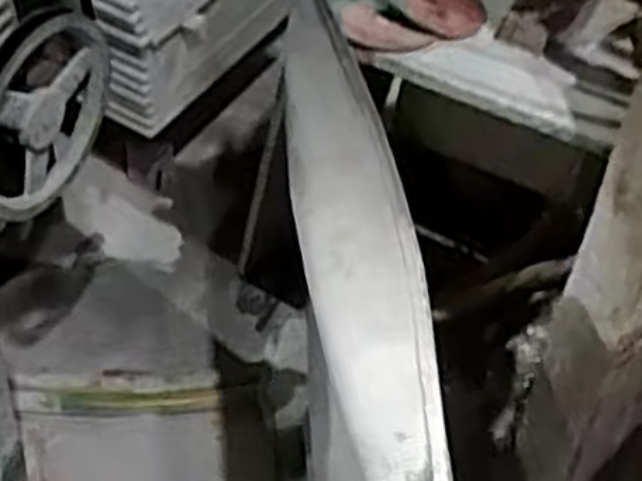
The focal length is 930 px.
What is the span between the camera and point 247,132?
5.390 ft

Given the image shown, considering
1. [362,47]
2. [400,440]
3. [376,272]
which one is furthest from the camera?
[362,47]

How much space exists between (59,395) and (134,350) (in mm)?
161

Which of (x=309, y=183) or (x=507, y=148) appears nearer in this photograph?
(x=309, y=183)

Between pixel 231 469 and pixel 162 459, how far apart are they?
9.7 centimetres

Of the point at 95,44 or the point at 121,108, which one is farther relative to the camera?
the point at 121,108

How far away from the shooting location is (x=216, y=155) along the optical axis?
5.280ft

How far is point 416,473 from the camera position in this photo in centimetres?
59.0

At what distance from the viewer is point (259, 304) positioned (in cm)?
144.1

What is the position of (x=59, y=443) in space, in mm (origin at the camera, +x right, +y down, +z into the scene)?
(-358, 280, 1237)

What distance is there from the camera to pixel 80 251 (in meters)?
1.423

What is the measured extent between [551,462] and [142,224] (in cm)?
83.7

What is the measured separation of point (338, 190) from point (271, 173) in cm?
57.2

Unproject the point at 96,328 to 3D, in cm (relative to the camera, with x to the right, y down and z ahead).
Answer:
(-33.9, 13.2, 138.4)

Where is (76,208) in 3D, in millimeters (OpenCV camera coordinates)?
(-372, -50, 1402)

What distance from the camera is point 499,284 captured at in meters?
1.315

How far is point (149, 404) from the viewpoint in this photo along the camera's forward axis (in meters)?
1.291

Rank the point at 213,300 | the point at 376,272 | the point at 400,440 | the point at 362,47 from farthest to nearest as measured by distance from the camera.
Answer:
the point at 213,300 → the point at 362,47 → the point at 376,272 → the point at 400,440

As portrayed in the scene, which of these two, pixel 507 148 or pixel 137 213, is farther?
pixel 137 213

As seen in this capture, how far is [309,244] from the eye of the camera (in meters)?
0.753

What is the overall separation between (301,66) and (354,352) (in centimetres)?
24.6

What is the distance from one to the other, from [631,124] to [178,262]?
897mm

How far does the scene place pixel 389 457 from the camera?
605 millimetres
